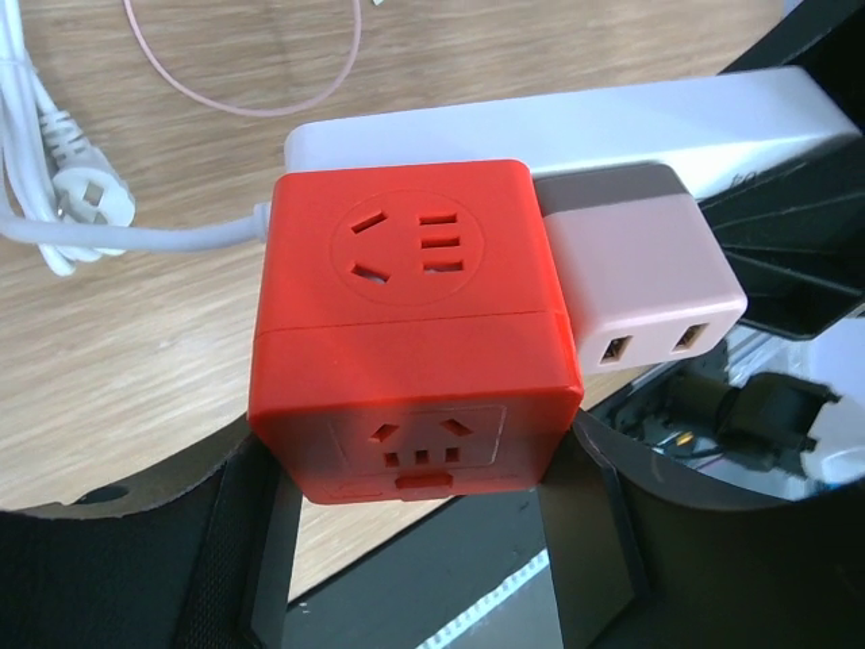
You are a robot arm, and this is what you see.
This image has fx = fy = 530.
Please state where the pink adapter is relative to the camera as three numbers (x, y, z) in centimeters, using axes x right, y down, z forward.
Answer: (4.7, -0.9, 11.5)
